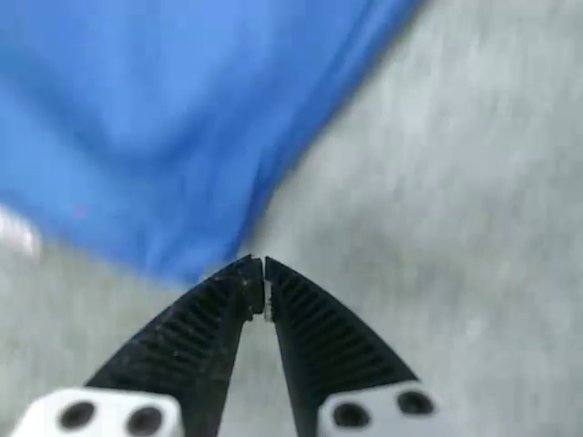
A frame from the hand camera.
Tell me how far it is between pixel x=393, y=344 and the folded blue shirt at x=138, y=109.
126 mm
From this vantage point, how far off is the folded blue shirt at x=138, y=109?
130 mm
In this image, which is closer: pixel x=221, y=263 or pixel x=461, y=92?
Pixel x=461, y=92
What's the z-distance of pixel x=393, y=344 from the camera?
161 mm
closer to camera: pixel x=148, y=213 or pixel x=324, y=42?
Pixel x=324, y=42
Estimate how far from the lens pixel x=468, y=184 is.
135 mm
What's the depth of pixel x=451, y=195 in this frame?
137 mm
